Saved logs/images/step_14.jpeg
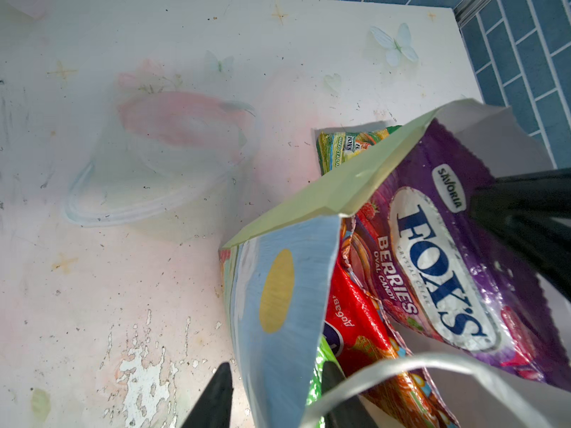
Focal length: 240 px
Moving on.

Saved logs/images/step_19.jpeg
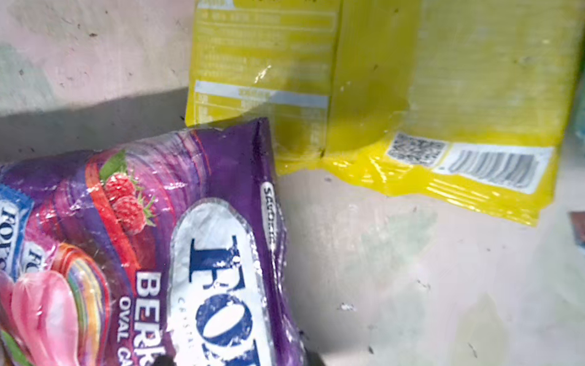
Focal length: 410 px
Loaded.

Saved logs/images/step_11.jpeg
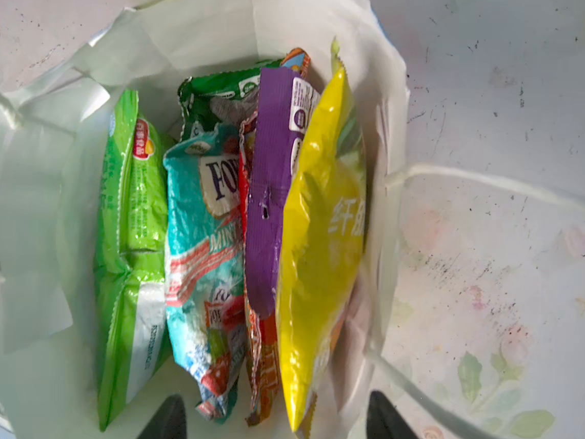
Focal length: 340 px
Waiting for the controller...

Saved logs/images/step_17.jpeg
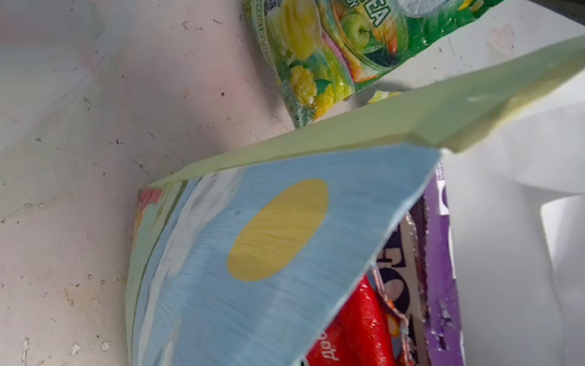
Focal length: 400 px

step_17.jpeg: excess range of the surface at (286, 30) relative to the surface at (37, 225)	66mm
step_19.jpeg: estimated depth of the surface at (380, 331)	196mm
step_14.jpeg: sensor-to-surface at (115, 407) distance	245mm
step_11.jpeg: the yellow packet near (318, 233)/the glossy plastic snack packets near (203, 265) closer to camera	the yellow packet
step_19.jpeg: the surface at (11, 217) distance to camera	139mm
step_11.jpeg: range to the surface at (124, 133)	186mm
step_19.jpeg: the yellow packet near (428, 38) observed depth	122mm
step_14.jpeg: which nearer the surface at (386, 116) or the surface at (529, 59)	the surface at (386, 116)
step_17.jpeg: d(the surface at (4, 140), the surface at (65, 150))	45mm
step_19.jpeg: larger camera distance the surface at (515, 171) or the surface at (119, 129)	the surface at (119, 129)
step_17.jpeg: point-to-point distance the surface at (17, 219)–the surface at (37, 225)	15mm
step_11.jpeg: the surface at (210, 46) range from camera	189mm
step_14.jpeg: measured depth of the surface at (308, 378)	70mm
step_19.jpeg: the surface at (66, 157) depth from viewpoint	141mm
